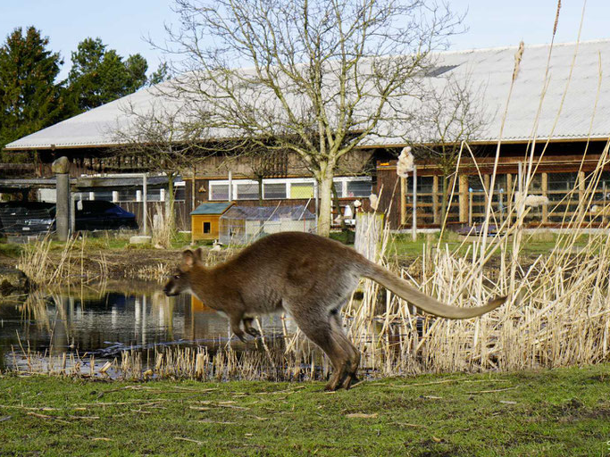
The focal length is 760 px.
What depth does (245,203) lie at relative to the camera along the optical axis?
32.7 metres

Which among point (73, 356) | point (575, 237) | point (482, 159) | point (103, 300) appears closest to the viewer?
point (575, 237)

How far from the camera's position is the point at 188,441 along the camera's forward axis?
13.4 ft

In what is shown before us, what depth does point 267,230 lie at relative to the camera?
23.1 m

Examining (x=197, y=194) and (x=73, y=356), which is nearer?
(x=73, y=356)

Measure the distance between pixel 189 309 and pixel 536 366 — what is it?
8.30 meters

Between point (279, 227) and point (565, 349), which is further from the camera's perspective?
point (279, 227)

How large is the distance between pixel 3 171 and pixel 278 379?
38491mm

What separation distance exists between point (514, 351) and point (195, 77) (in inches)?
803

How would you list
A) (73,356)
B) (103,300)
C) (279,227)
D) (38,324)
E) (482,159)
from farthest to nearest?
(482,159), (279,227), (103,300), (38,324), (73,356)

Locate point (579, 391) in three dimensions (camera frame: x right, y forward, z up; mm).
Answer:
(1922, 5287, -1142)

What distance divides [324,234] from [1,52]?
134 ft

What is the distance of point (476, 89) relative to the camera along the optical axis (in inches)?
1299

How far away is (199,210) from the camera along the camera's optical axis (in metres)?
25.3

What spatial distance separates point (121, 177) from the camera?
3120cm

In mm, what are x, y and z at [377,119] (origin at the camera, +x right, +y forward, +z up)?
(2217, 23145, 3353)

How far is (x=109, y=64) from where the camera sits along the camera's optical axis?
63.5m

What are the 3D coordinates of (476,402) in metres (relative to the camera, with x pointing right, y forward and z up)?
(1.15, 5.05, -1.17)

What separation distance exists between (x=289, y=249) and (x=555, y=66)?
106ft

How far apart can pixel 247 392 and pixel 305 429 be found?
4.55 ft

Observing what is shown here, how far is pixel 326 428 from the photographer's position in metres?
4.44

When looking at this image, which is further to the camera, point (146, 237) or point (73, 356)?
point (146, 237)

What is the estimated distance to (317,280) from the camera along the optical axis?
18.3 feet
